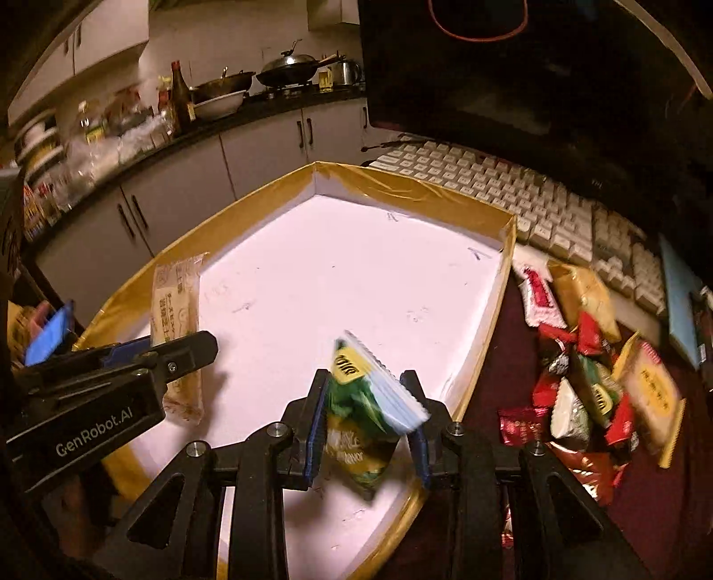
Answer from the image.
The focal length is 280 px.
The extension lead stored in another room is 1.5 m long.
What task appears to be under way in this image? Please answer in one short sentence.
Small packaged snacks are being moved by a gripper between a shallow box and the table.
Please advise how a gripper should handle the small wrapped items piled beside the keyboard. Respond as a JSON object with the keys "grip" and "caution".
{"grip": "Pinch one wrapper gently at a time", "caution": "Avoid crushing the contents or tearing the packaging"}
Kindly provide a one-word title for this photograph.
Sorting
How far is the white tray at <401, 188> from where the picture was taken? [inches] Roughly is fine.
10 inches.
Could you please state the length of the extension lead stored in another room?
1.5 m
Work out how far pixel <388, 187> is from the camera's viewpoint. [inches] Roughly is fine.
10 inches.
